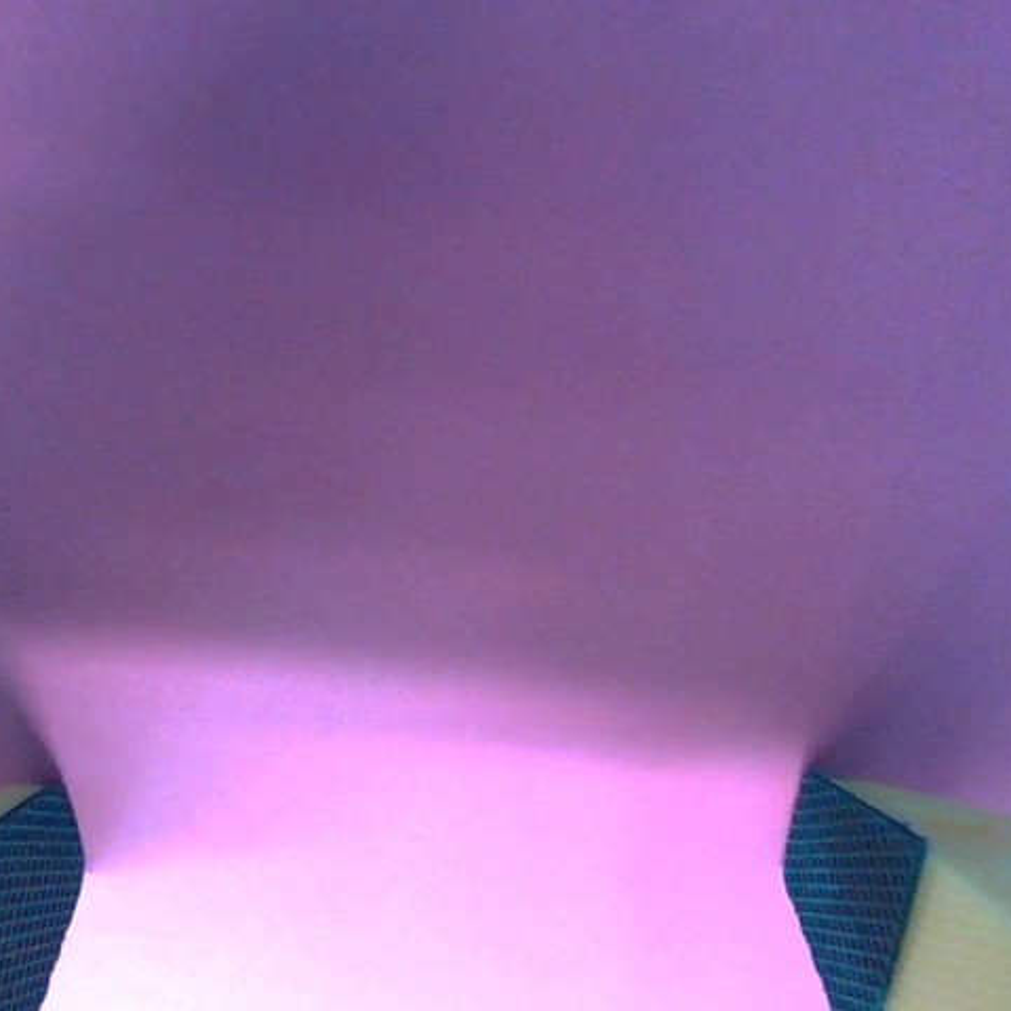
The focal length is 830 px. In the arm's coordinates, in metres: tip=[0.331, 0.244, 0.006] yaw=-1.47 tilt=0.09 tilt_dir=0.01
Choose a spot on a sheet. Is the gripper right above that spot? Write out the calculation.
Sheet: at (415, 422)
Where the gripper would land: (430, 820)
Error right in the image ≈ -0.001 m
Error up in the image ≈ 0.046 m
Image right, in the arm's axes = (cos(yaw), sin(yaw)) = (cos(-1.47), sin(-1.47)) = (0.101, -0.995)
Image up, in the arm's axes = (-sin(yaw), cos(yaw)) = (0.995, 0.101)
Move = error right × image right + error up × image up = -0.001 × (0.101, -0.995) + 0.046 × (0.995, 0.101) = (0.046, 0.006) m
New position = tip + move = (0.331, 0.244) + (0.046, 0.006) = (0.377, 0.250) m
Distance to move = √(0.046² + 0.006²) = 0.046 m
Lined up (within 0.02 m)? 0.046 ≥ 0.02, so no
